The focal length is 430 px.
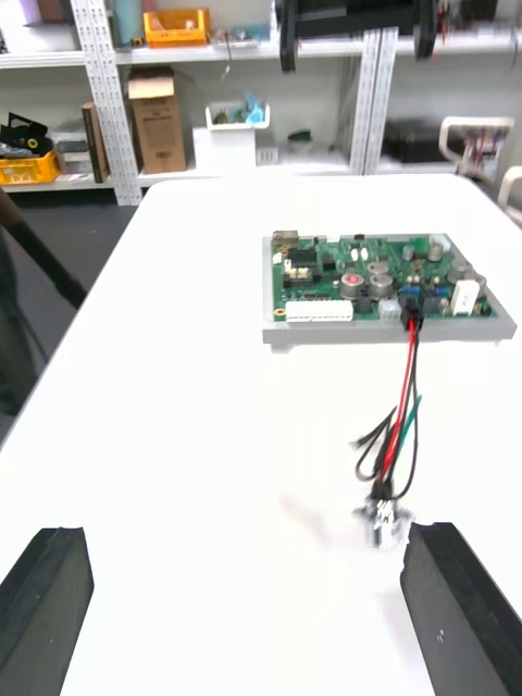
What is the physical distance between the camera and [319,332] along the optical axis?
33.4 centimetres

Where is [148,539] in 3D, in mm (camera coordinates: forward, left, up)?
(359, 92, -164)

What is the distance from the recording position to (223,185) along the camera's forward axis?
100.9 cm

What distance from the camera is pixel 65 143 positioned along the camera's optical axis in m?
2.493

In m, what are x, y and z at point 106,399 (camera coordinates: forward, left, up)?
(0.485, 0.172, -0.061)

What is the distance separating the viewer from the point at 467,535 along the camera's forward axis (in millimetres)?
353

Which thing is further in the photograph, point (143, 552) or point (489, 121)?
point (489, 121)

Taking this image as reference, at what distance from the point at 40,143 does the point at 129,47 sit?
0.756 meters

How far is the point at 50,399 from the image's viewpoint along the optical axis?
0.487 meters

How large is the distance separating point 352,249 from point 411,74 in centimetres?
265.0

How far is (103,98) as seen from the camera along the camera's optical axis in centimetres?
226.7

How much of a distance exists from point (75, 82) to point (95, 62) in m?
0.362

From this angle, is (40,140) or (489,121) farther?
(40,140)

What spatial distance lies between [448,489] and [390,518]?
0.065 m

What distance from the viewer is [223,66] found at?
95.39 inches

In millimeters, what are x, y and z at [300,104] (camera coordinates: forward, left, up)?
(2576, -263, 1470)

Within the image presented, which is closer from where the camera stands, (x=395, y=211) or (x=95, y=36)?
(x=395, y=211)

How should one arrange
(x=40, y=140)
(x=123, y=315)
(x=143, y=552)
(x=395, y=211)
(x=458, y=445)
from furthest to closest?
(x=40, y=140)
(x=395, y=211)
(x=123, y=315)
(x=458, y=445)
(x=143, y=552)

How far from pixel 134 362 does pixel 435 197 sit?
741 millimetres

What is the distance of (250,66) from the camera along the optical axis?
2.428m

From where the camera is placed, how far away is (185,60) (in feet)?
7.227

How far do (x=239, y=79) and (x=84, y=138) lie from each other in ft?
3.192

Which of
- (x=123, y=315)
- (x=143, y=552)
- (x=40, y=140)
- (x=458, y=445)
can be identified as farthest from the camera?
(x=40, y=140)
